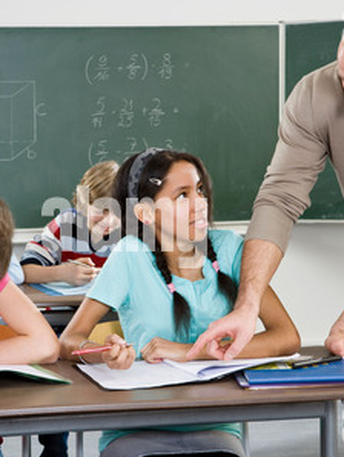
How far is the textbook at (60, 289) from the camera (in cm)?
315.3
